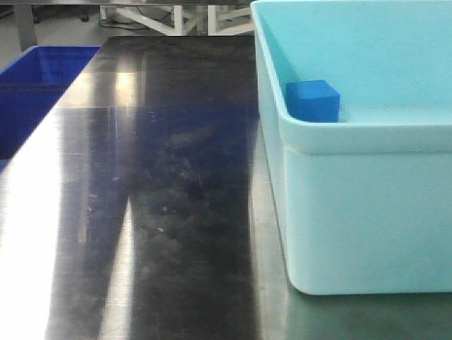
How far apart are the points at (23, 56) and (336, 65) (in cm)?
118.8
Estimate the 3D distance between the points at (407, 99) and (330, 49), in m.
0.089
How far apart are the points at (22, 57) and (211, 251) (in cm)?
127.4
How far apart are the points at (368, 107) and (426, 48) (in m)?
0.073
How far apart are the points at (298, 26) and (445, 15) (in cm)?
12.9
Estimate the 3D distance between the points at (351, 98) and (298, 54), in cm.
6.5
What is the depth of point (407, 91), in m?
0.441
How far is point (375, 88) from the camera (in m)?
0.437
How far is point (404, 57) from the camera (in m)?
0.430
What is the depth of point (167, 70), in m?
0.689
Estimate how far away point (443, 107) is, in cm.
44.5
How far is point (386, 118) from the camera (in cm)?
42.8
